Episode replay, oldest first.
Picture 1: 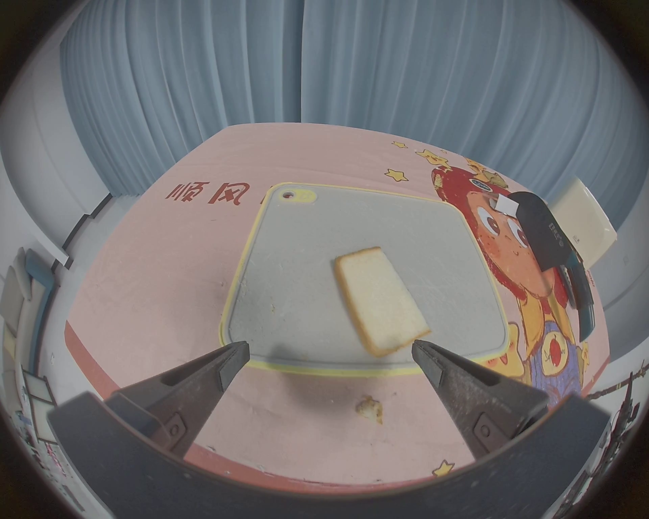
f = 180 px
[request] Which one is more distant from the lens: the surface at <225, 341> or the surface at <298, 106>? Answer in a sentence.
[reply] The surface at <298, 106> is the farther one.
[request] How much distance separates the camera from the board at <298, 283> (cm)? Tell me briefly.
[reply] Depth: 13.9 cm.
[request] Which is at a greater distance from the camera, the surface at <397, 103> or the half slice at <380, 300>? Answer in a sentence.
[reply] The surface at <397, 103> is the more distant one.
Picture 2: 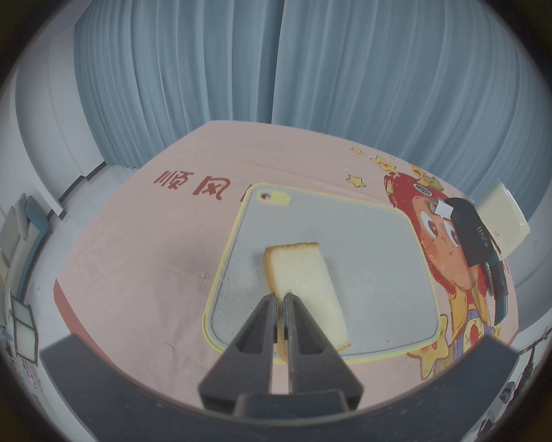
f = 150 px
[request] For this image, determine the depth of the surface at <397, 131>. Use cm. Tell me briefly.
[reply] 63.5 cm from the camera.
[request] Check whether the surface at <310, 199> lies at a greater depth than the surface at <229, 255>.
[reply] yes
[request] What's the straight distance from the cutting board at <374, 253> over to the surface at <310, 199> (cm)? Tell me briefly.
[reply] roughly 10.7 cm
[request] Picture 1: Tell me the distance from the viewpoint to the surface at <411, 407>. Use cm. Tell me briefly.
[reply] 9.2 cm or so.
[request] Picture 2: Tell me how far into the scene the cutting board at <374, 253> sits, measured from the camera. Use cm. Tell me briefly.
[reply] Around 15.6 cm.
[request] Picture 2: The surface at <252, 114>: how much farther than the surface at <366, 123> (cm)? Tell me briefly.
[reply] About 12.3 cm.
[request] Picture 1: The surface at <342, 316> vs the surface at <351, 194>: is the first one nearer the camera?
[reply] yes
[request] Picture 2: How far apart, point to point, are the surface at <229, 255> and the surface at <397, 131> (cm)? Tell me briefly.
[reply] Around 104.7 cm, point to point.
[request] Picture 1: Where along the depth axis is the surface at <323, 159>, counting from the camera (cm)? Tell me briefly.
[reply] 26.7 cm from the camera.
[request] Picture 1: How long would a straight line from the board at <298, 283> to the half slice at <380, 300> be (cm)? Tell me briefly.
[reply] 6.4 cm or so.
